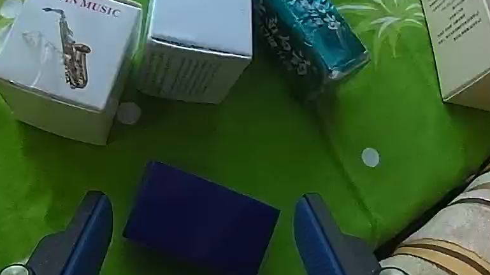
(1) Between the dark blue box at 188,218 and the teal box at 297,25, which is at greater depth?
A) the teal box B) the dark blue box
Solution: A
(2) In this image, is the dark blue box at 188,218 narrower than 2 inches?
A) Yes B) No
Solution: A
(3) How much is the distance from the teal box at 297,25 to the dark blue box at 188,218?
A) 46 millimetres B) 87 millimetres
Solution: B
